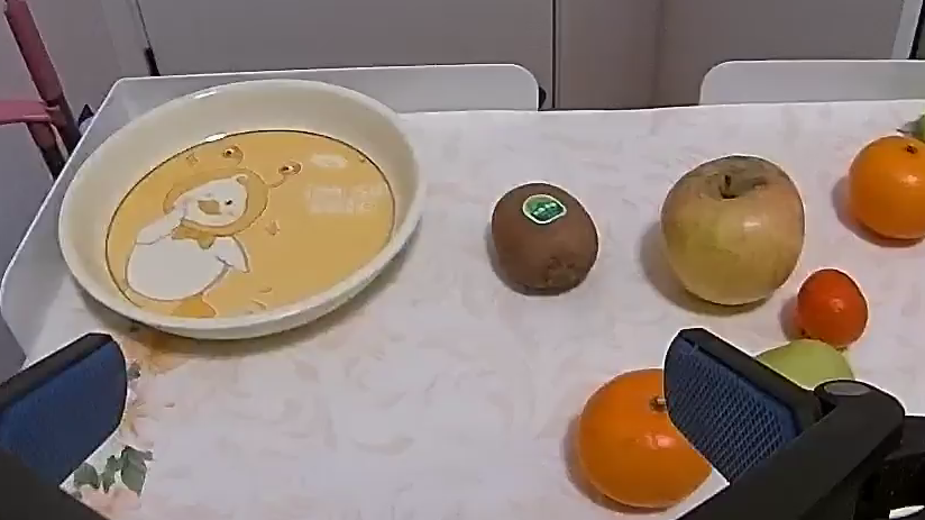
If the kiwi were pushed toward the left edge of the photo, would it get horizontally farther from the large orange at (896, 174)?
[1] no [2] yes
=> 2
Imagine looking back at the camera from the far side of the scene. Would the kiwi be on your left or right compared to the large orange at (896, 174)?
[1] right [2] left
=> 1
